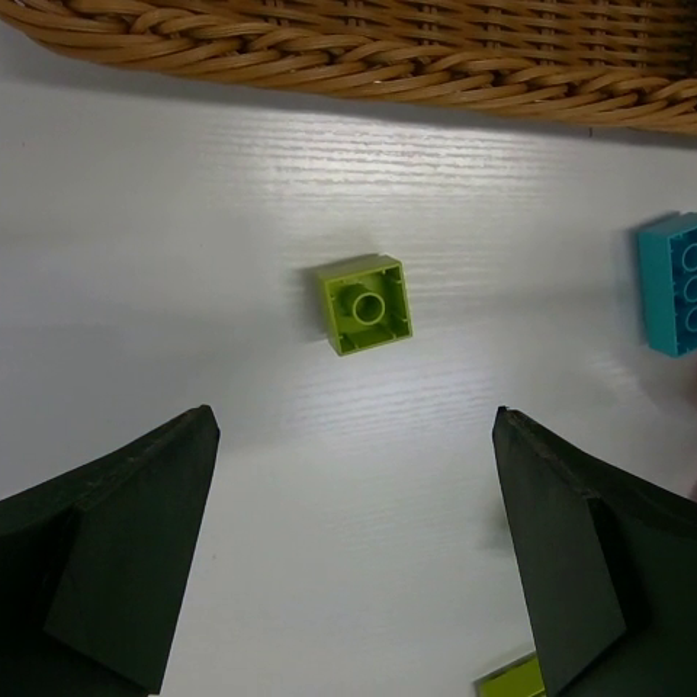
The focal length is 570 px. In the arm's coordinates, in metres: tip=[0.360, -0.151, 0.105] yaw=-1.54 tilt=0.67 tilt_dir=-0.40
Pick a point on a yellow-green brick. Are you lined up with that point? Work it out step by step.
Yellow-green brick: pixel (366, 304)
Going straight down, the gripper lands at: (289, 335)
Gap right in the picture ≈ 0.028 m
Gap up in the picture ≈ 0.014 m
Picture right, in the arm's axes = (cos(yaw), sin(yaw)) = (cos(-1.54), sin(-1.54)) = (0.031, -1.000)
Picture up, in the arm's axes = (-sin(yaw), cos(yaw)) = (1.000, 0.031)
Move = gap right · picture right + gap up · picture up = 0.028 · (0.031, -1.000) + 0.014 · (1.000, 0.031) = (0.015, -0.028) m
Goal = tip + move = (0.360, -0.151) + (0.015, -0.028) = (0.375, -0.179) m
Distance to move = √(0.015² + (-0.028)²) = 0.032 m
Lined up (within 0.02 m)? 0.032 ≥ 0.02, so no
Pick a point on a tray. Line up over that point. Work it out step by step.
Tray: pixel (388, 51)
Going straight down, the gripper lands at: (289, 335)
Gap right in the picture ≈ 0.021 m
Gap up in the picture ≈ 0.096 m
Picture right, in the arm's axes = (cos(yaw), sin(yaw)) = (cos(-1.54), sin(-1.54)) = (0.031, -1.000)
Picture up, in the arm's axes = (-sin(yaw), cos(yaw)) = (1.000, 0.031)
Move = gap right · picture right + gap up · picture up = 0.021 · (0.031, -1.000) + 0.096 · (1.000, 0.031) = (0.097, -0.018) m
Goal = tip + move = (0.360, -0.151) + (0.097, -0.018) = (0.457, -0.169) m
Distance to move = √(0.097² + (-0.018)²) = 0.099 m
Lined up already (within 0.02 m)? 0.099 ≥ 0.02, so no
